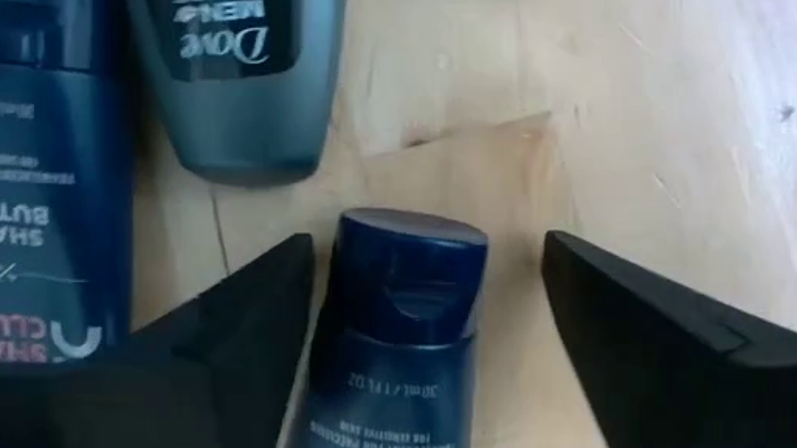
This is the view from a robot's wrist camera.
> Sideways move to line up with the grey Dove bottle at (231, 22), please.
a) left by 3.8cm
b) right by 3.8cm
a
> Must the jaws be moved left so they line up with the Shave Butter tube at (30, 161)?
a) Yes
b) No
a
